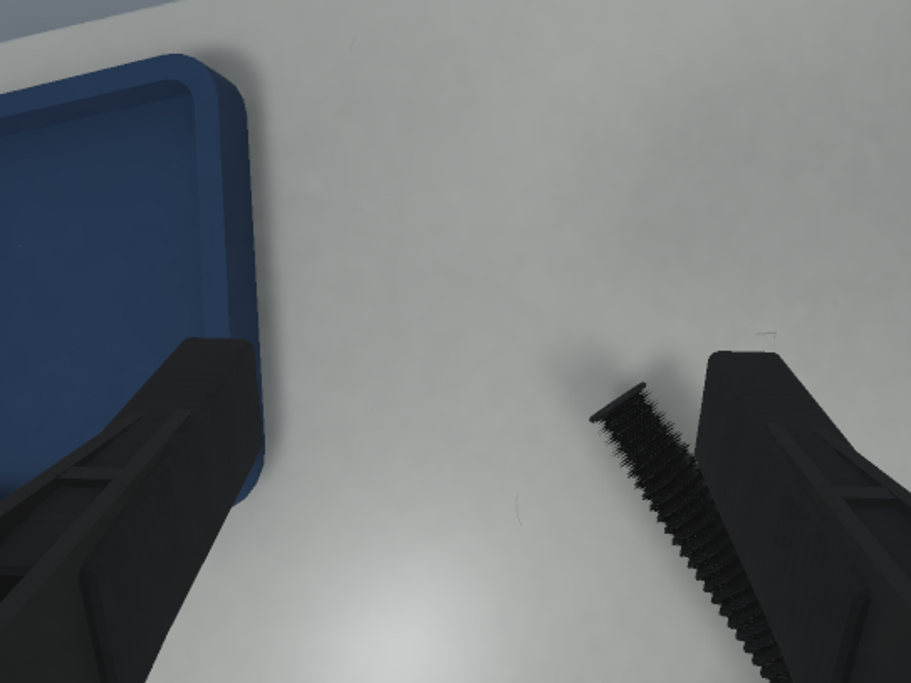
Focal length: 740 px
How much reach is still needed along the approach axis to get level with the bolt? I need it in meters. 0.042 m
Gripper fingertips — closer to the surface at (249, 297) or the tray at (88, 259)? the surface at (249, 297)
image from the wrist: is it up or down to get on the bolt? down
